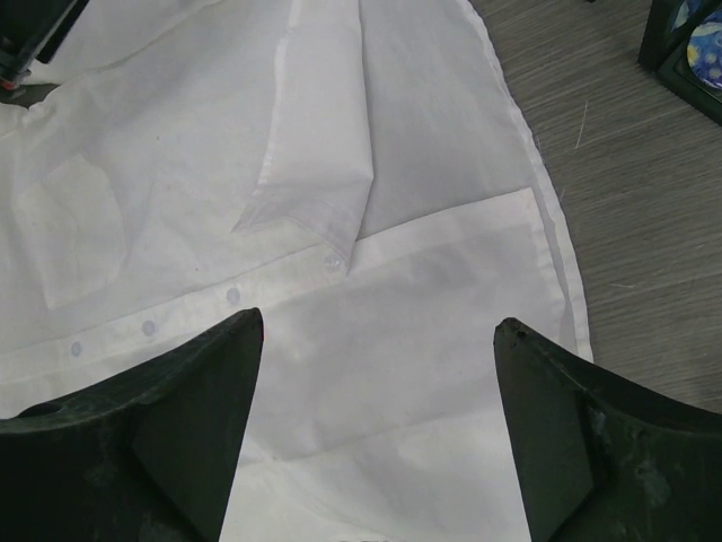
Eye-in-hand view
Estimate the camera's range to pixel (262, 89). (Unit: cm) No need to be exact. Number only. 36
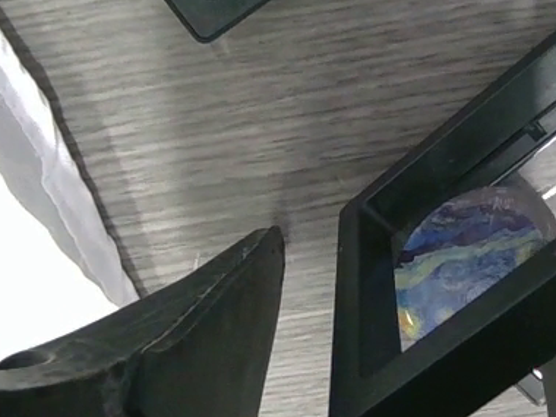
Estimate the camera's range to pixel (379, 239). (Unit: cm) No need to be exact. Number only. 13
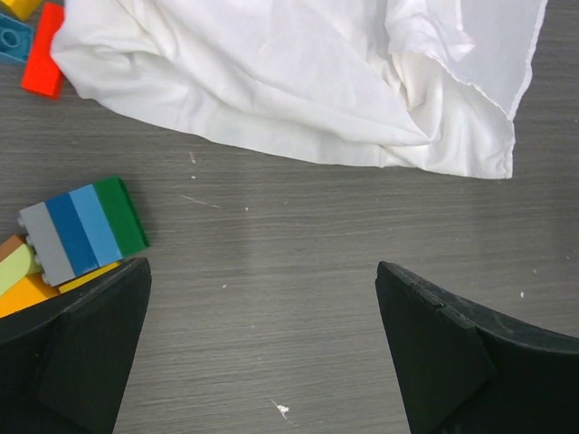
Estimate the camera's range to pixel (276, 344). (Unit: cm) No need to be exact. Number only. 36
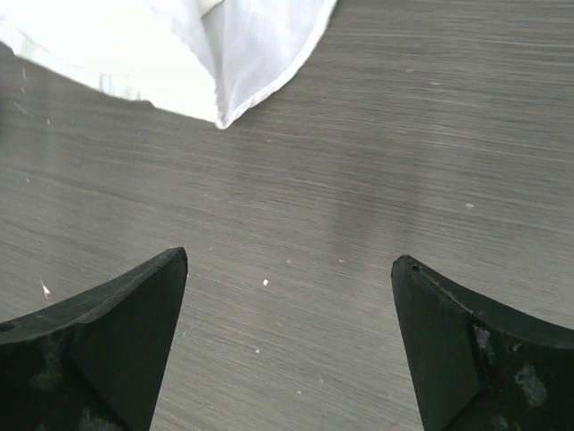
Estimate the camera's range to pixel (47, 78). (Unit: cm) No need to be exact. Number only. 42
